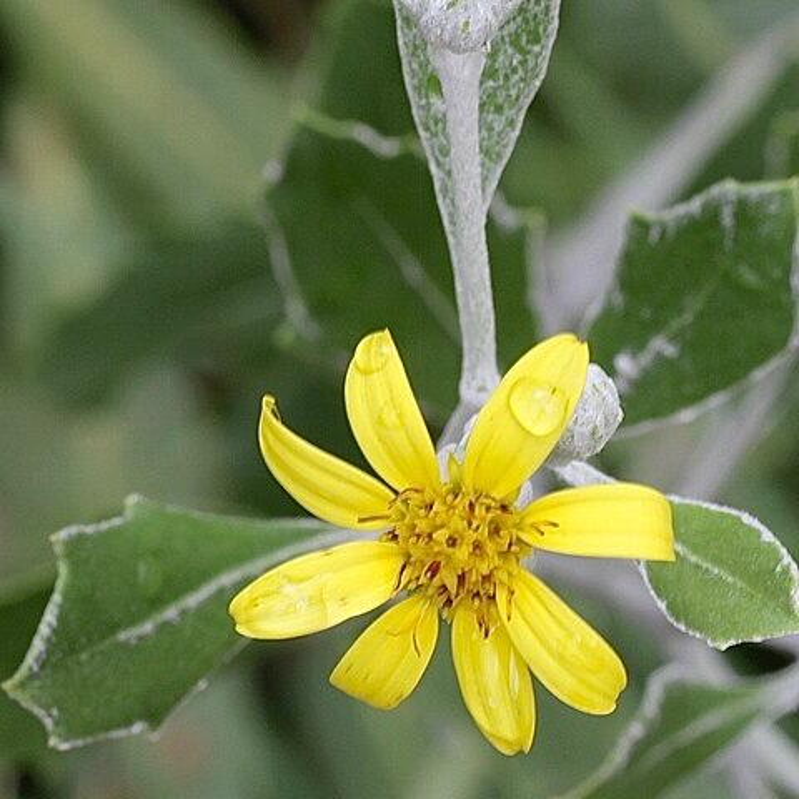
### Work out how far the yellow petal at (318, 590) is from the plant stem at (470, 223).
29 millimetres

### Depth-wise, which is further back, point (663, 233) or the yellow petal at (318, 590)?
Point (663, 233)

### Estimate the distance between the camera and the plant stem at (470, 223).
167 millimetres

### Less than 100 millimetres between the lens and point (129, 553)? True or false?
False

### Along the viewing direction, how far away is point (701, 608)?
161 millimetres

### Find the distance between point (618, 367) and the camera.
203 millimetres

